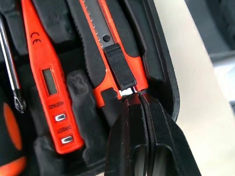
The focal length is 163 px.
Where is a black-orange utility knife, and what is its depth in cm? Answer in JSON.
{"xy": [114, 54], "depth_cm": 10.1}
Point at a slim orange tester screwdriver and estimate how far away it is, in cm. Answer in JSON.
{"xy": [47, 78], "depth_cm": 10.0}
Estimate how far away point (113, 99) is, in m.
0.101
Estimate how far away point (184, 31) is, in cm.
13.3
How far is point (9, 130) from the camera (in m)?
0.096
